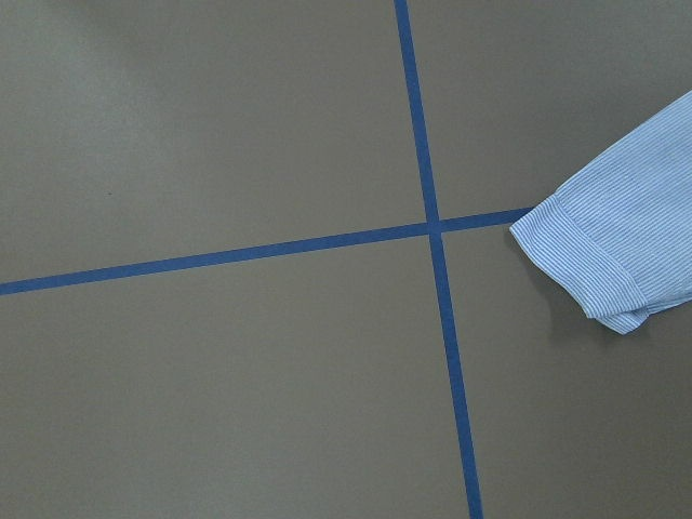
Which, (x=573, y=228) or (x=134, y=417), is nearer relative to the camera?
(x=573, y=228)

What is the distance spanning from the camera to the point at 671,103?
0.387 meters

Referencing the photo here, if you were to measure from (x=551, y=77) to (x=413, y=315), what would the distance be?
0.218 m

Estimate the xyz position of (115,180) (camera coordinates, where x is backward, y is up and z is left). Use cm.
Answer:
(-42.8, 7.0, 19.7)

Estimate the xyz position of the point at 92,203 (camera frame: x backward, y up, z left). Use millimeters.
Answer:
(-428, 50, 216)

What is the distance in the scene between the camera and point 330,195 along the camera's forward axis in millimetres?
408

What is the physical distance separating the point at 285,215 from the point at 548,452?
0.272m

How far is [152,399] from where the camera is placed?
16.13 inches

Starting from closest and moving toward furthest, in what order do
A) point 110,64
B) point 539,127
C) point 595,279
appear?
point 595,279 < point 539,127 < point 110,64

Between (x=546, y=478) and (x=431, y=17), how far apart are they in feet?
1.219

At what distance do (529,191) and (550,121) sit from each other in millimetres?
59

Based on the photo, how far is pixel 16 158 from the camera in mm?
439

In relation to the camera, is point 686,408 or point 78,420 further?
point 78,420

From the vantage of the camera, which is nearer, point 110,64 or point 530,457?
point 530,457

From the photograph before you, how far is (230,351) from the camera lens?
1.332 feet

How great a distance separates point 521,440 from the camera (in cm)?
37.8

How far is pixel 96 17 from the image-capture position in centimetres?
44.2

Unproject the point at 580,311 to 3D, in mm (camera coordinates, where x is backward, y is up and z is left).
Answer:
(-381, -37, -177)

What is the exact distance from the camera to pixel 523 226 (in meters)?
0.382

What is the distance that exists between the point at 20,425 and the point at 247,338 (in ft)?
0.683

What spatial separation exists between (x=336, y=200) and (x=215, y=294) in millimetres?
125

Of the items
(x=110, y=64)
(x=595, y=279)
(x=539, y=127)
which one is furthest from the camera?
(x=110, y=64)

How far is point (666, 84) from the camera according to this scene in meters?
0.388
